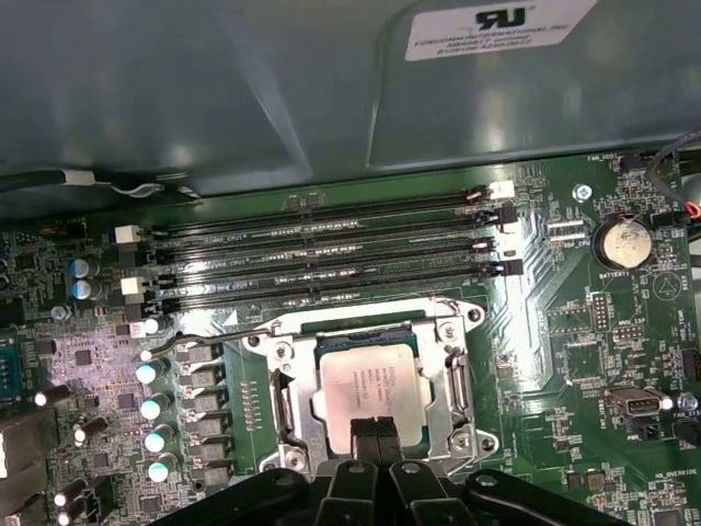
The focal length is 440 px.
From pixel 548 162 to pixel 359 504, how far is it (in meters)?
0.157

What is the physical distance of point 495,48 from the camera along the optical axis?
0.082 meters

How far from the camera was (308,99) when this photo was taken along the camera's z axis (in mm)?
99

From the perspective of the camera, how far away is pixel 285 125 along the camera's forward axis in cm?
11.7

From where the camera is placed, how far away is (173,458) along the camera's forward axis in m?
0.185

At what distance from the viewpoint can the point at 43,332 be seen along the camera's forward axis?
186 millimetres

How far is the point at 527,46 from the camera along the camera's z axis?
3.24 inches

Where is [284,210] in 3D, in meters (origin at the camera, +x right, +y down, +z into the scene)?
(-0.027, -0.024, 0.184)

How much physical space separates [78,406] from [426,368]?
15.0 centimetres

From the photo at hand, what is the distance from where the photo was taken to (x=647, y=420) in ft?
0.587

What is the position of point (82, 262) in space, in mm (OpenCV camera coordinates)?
(-109, -2, 177)

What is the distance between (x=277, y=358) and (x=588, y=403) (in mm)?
134

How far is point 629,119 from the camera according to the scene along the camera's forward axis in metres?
0.145

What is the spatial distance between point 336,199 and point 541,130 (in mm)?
82

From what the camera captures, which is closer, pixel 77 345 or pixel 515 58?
pixel 515 58

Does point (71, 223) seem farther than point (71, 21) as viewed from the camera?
Yes

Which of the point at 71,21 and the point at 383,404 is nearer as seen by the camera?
the point at 71,21

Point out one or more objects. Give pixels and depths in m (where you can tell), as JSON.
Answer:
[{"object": "cpu cover", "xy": [451, 378], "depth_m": 0.180}, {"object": "wire locking lever", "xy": [208, 336]}]
